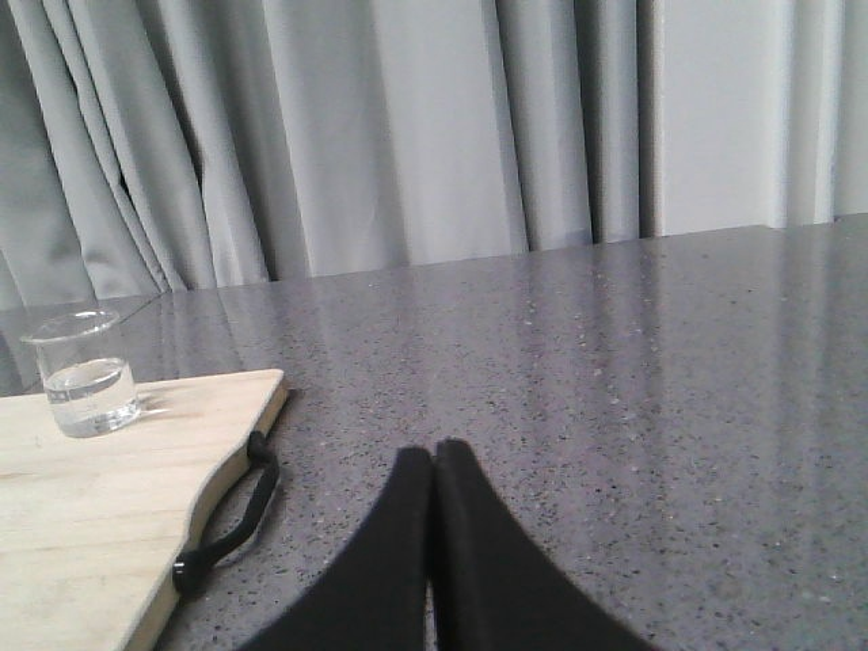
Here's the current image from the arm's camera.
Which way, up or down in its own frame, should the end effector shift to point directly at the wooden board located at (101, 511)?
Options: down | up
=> down
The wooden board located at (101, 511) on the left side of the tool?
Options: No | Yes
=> Yes
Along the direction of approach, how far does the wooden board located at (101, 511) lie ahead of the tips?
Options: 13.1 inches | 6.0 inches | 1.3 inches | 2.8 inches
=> 6.0 inches
